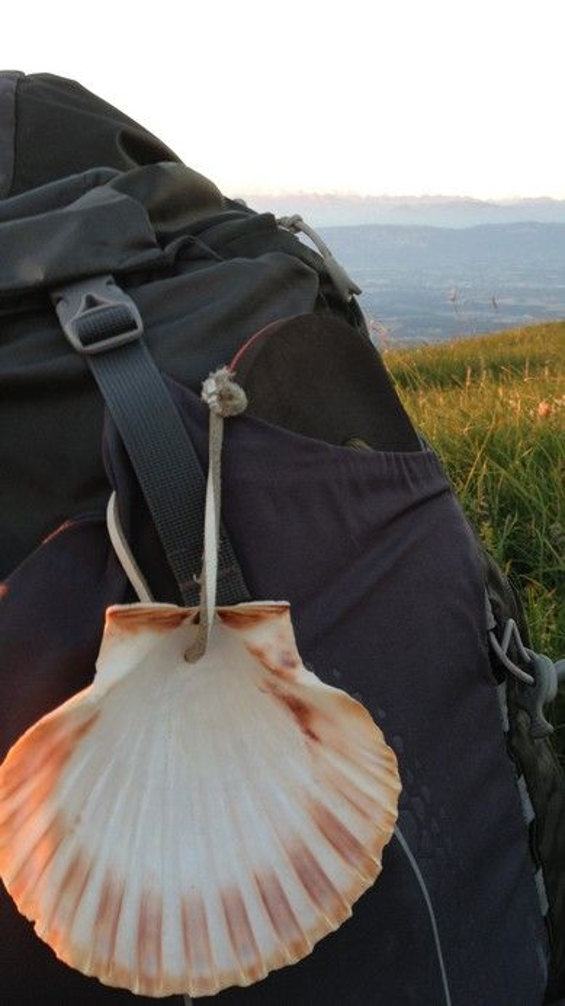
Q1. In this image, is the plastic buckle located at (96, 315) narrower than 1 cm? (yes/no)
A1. No.

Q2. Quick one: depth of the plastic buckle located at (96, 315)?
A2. Roughly 56.1 cm.

